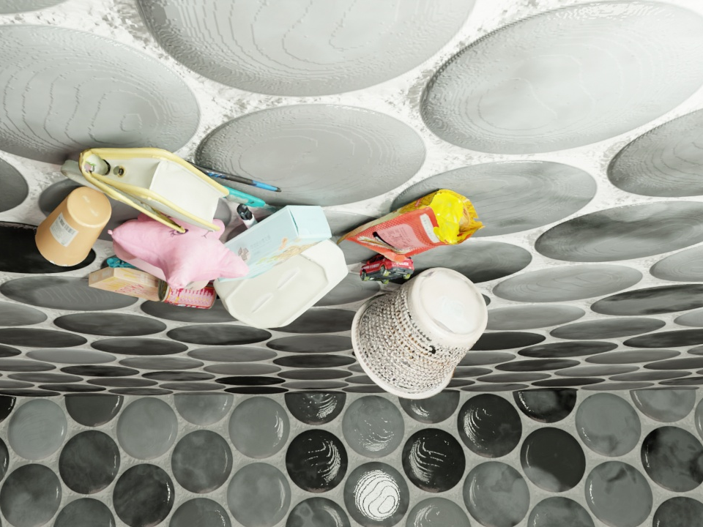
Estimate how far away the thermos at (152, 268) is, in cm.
105.8
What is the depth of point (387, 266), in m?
1.123
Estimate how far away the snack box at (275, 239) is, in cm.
96.3
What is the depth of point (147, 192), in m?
0.773
